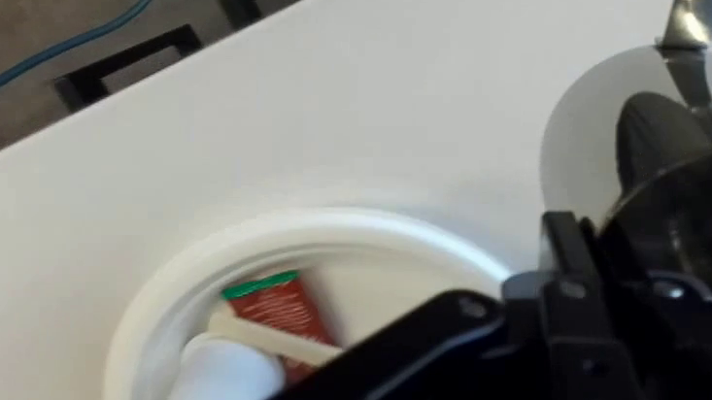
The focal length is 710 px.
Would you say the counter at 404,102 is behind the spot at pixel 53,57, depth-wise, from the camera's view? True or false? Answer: false
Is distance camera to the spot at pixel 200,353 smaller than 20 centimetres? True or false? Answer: false
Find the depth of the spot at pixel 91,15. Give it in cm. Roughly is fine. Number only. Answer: 124
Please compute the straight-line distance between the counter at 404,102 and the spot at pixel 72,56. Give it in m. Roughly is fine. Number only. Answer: 1.09
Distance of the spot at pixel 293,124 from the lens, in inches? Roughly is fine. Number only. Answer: 13
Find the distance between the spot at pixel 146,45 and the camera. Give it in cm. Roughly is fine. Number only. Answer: 54
